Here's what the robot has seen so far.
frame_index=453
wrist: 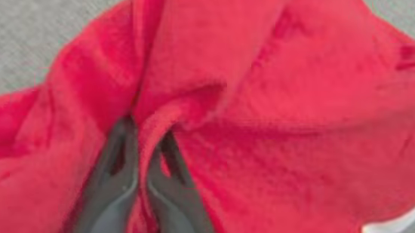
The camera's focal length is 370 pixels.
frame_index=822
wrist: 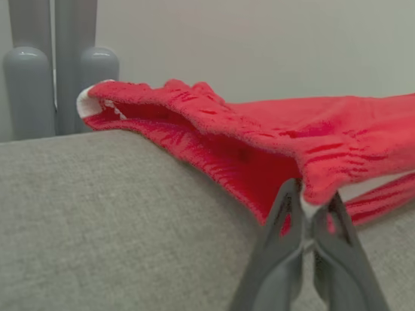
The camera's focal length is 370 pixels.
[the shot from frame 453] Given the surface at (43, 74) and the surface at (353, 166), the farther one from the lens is the surface at (353, 166).
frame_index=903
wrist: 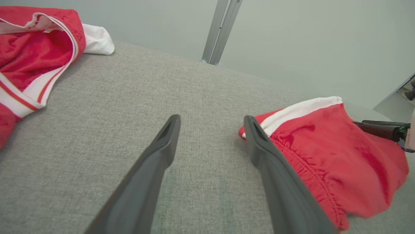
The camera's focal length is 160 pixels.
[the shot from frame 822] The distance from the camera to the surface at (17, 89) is 43.6cm.
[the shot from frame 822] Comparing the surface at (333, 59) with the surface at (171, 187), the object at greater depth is the surface at (333, 59).
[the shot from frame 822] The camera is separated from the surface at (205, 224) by 13.3cm.
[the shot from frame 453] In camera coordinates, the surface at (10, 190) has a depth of 8.8cm.
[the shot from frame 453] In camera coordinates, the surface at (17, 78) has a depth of 10.5cm.
